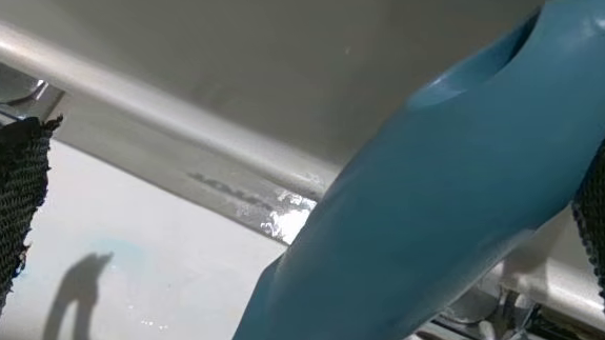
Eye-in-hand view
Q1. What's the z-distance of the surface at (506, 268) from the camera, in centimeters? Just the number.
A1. 15.9

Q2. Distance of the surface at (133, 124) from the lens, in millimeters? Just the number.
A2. 169

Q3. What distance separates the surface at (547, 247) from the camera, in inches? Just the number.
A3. 5.9

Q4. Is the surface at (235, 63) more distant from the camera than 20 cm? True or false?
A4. False.

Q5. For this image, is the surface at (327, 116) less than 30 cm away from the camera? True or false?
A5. True.

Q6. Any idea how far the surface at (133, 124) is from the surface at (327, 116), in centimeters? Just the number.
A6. 5.4

